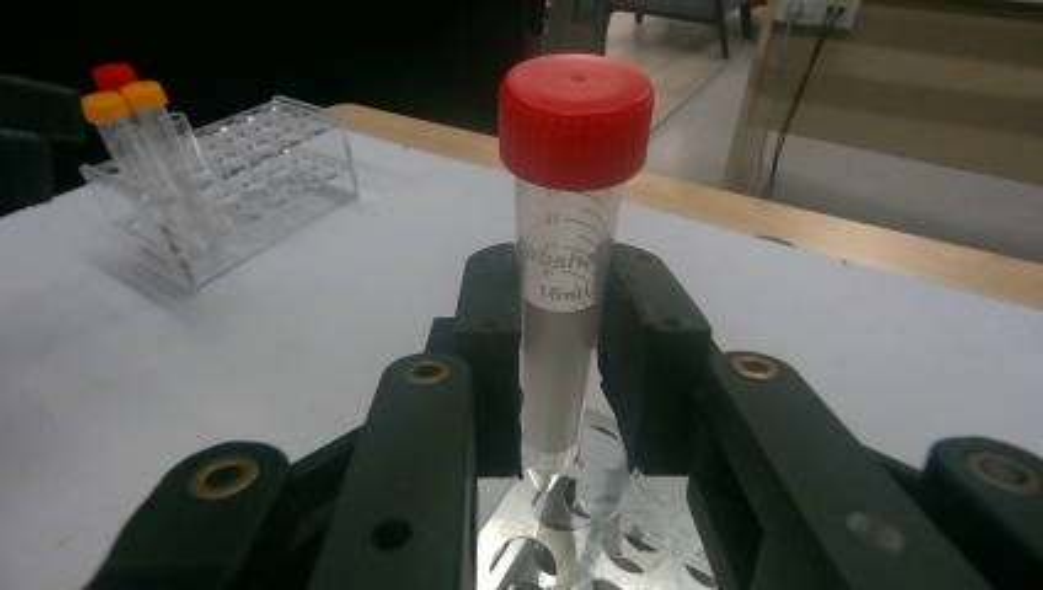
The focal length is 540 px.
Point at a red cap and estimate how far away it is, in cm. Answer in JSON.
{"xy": [576, 97], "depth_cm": 5.8}
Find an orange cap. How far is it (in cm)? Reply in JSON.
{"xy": [102, 104], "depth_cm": 30.2}
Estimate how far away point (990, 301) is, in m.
0.345
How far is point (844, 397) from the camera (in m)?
0.287
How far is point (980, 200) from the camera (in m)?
1.756
